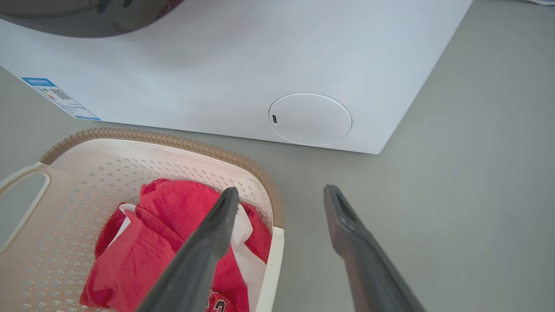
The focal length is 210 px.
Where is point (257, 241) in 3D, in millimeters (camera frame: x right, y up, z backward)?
(-25, -100, -248)

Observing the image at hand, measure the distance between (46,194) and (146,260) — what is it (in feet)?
0.438

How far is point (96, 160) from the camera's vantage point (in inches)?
9.60

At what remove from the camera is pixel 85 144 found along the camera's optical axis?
226mm

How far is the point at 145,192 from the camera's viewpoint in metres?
0.256

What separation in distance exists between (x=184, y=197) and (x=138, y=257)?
76 millimetres

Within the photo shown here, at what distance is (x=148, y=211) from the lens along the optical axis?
0.247m

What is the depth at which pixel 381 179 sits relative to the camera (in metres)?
0.291

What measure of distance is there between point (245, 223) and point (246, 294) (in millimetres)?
76

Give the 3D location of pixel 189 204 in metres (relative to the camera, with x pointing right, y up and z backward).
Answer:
(-0.108, -0.058, -0.253)

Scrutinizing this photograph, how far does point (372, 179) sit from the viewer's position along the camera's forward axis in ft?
0.954

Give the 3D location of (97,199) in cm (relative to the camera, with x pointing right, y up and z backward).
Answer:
(-23.7, -5.5, -26.5)

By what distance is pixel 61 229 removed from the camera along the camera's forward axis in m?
0.235

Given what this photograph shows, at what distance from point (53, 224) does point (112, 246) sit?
0.072 m

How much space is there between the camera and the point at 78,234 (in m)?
0.252

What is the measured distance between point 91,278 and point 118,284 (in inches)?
1.93

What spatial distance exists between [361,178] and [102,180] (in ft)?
1.121

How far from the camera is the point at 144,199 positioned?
0.811 feet
